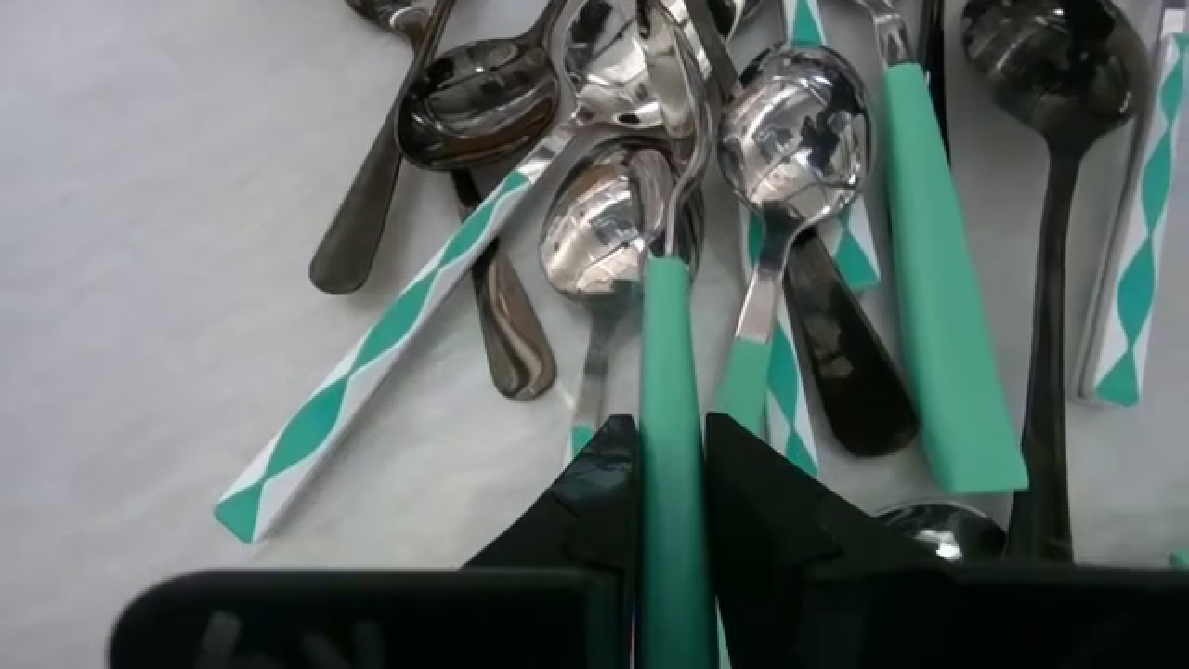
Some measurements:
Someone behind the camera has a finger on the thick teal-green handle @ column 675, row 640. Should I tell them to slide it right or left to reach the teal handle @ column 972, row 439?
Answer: Right.
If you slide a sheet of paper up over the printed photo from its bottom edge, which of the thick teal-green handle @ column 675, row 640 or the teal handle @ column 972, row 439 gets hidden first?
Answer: The thick teal-green handle.
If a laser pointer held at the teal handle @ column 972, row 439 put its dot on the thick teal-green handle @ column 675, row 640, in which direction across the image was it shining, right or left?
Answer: Left.
